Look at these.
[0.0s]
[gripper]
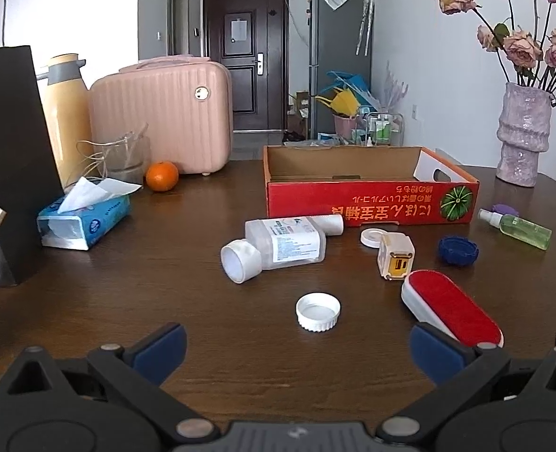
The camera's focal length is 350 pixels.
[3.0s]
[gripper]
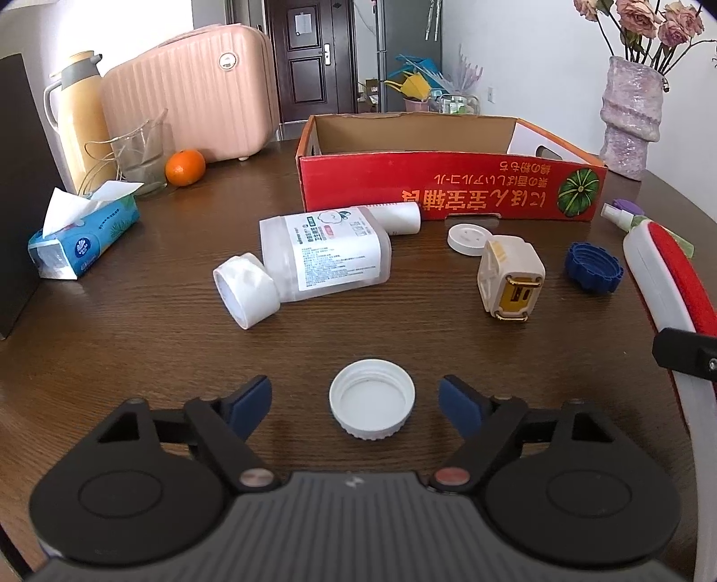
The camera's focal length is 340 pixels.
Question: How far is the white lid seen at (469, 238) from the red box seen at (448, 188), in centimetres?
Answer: 5.3

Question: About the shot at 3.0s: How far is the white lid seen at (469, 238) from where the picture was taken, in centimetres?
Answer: 27.2

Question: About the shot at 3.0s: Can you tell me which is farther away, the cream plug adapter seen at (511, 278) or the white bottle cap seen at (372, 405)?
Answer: cream plug adapter

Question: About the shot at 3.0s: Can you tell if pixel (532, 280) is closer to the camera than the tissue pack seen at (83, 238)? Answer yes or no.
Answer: Yes.

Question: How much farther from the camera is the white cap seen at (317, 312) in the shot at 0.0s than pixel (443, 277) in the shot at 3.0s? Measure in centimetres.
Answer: 7.8

